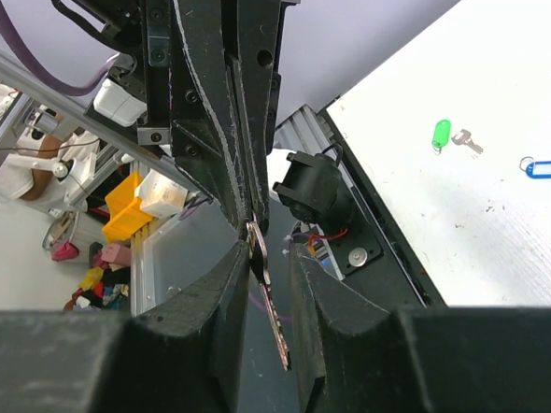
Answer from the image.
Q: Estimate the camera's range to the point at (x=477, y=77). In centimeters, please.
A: 55.2
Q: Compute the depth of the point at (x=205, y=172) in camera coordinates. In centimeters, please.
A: 19.4
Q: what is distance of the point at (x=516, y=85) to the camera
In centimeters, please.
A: 50.7
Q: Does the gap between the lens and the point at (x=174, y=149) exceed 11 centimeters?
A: yes
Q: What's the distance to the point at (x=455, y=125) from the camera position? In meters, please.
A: 0.540
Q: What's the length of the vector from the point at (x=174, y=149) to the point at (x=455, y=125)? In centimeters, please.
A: 47.7
